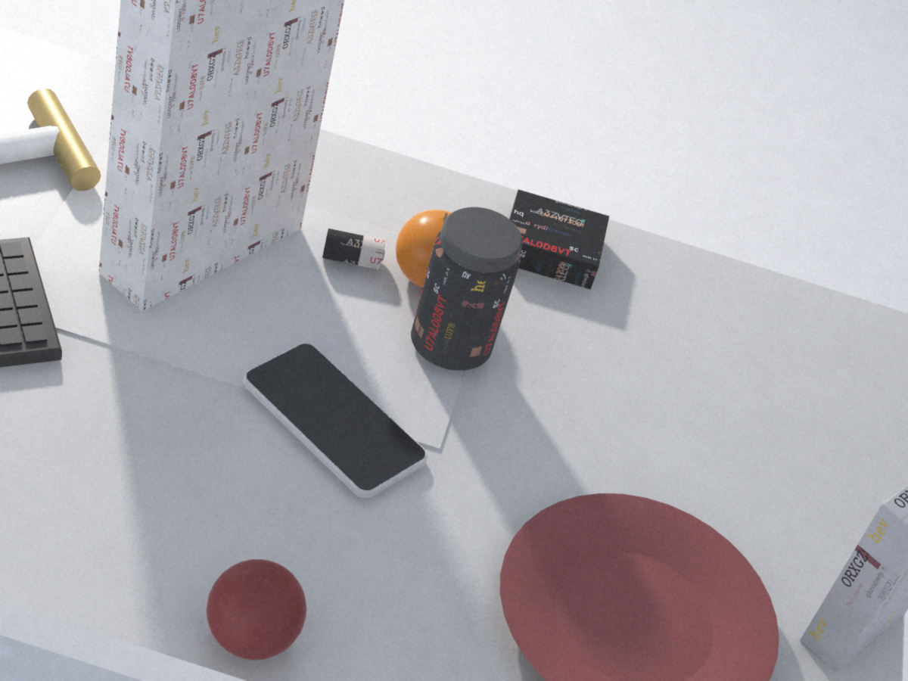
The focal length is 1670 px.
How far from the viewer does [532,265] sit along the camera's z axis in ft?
4.801

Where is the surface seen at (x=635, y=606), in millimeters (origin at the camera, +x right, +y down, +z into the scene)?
(134, 195, 1224)

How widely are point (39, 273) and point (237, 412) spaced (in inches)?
7.88

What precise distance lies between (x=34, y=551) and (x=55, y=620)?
0.847ft

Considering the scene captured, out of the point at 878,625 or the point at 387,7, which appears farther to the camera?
the point at 387,7

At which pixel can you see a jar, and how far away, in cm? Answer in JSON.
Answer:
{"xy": [467, 288], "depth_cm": 129.0}

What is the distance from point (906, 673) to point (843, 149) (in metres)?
1.073

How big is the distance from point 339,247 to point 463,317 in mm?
153

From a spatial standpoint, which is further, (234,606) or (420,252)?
(420,252)

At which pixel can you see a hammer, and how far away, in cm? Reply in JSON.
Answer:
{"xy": [51, 141], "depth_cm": 142.5}

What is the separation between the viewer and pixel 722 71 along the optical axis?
292.7 cm

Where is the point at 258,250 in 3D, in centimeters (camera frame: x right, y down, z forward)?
(-16.5, -7.6, 141.1)

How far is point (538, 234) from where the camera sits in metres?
1.463

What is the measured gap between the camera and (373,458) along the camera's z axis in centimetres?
126.5

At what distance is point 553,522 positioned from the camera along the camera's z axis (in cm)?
124.9

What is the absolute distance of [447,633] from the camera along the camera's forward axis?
1.177 m

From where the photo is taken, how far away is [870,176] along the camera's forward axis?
2793mm

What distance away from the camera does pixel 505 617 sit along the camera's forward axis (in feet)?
3.853

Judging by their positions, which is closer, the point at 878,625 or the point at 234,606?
the point at 234,606
